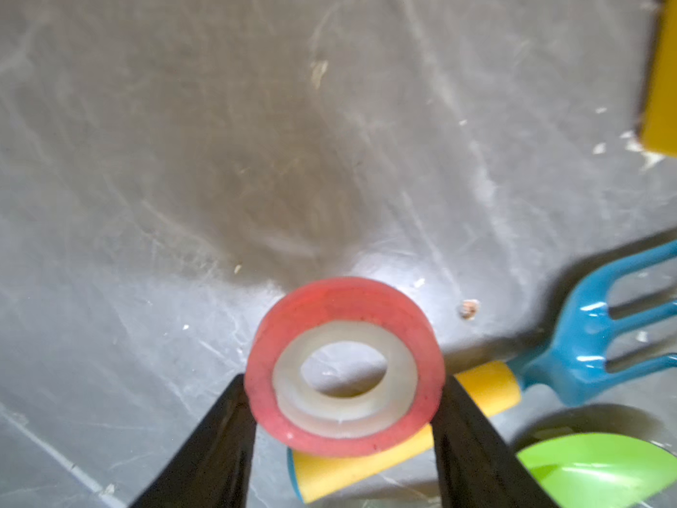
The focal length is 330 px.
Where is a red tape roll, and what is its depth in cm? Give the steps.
Location: (346, 300)
Edge pixels: (248, 395), (436, 341)
Size in pixels = sqrt((436 - 248)**2 + (395 - 341)**2) = 196 px
Real size ~ 5.2 cm
Depth = focal length * real size / size in pixels = 330 * 5.2 / 196 = 8.8 cm
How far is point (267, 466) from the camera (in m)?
0.152
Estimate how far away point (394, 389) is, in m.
0.090
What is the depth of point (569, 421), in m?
0.179
